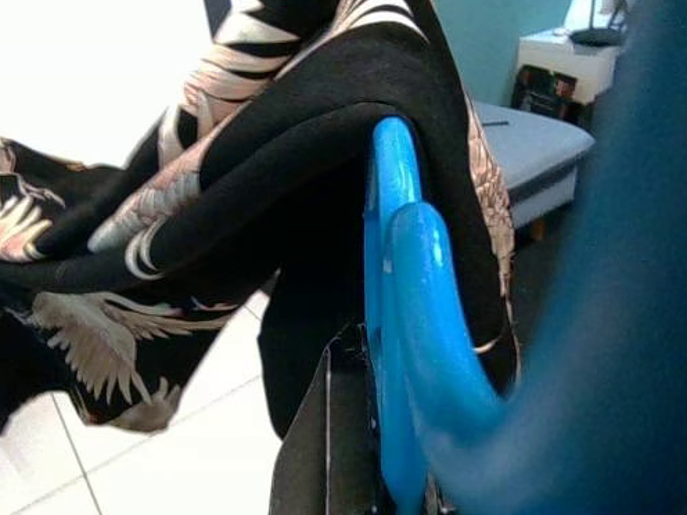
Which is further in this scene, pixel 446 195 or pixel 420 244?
pixel 446 195

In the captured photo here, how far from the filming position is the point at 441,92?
0.099 metres

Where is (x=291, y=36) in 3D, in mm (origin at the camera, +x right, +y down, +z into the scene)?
(-13, -57, 142)

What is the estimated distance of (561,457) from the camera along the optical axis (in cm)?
5.1

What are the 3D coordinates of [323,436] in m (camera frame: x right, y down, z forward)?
(-0.003, 0.022, 0.069)

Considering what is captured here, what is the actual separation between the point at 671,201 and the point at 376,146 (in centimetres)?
4.5

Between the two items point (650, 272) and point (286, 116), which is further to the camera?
point (286, 116)

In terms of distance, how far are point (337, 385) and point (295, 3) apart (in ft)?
0.349

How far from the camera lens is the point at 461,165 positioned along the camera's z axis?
0.314ft

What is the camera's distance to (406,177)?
0.077m

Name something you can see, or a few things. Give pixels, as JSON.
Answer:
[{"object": "blue plastic hanger", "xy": [406, 312]}]

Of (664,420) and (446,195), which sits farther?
(446,195)

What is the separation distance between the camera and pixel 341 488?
0.207 feet

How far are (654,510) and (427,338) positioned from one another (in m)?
0.025

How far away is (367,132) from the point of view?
90 millimetres

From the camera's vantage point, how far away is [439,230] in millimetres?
64

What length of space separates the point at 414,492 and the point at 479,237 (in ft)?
0.168

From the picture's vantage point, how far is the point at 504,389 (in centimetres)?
10.0
